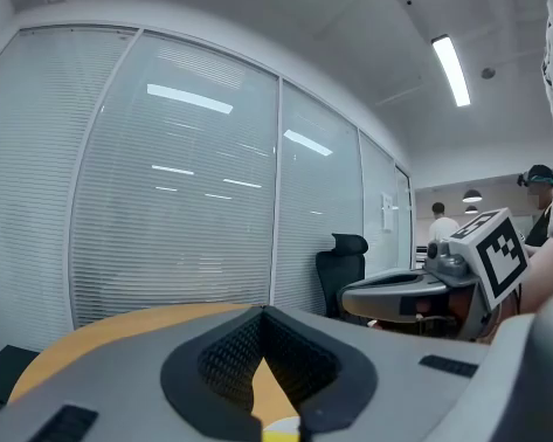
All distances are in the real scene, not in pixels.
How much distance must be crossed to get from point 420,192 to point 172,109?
432.9 centimetres

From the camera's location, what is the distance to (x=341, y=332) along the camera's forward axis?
0.07 m

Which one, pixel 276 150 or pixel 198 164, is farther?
pixel 276 150

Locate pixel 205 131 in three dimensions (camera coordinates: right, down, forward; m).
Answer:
(-0.398, -0.512, 0.890)

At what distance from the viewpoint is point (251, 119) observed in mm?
1071

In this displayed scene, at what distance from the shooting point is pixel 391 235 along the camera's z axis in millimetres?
2214

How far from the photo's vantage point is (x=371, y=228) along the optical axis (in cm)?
184.6

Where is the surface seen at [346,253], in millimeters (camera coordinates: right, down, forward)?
(522, 238, 1263)

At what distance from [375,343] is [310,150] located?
145.1cm

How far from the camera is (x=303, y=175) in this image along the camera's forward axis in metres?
1.28

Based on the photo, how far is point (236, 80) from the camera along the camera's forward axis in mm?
1022

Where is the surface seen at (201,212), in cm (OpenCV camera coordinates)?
(-38.8, -4.6, 86.5)

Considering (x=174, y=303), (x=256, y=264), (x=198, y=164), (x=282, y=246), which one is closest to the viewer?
(x=174, y=303)

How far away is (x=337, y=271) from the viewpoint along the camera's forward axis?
1.27 meters

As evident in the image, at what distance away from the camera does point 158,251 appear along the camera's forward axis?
73.1cm

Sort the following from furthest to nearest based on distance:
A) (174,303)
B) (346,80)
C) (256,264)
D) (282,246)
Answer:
(346,80), (282,246), (256,264), (174,303)

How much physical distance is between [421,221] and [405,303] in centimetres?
482.4

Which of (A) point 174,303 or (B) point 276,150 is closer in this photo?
(A) point 174,303

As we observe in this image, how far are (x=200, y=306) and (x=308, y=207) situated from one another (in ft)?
3.12

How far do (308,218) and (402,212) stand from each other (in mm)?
2300

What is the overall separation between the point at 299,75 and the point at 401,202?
2445 millimetres

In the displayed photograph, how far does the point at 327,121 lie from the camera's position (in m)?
1.55

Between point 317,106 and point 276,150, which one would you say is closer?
point 276,150
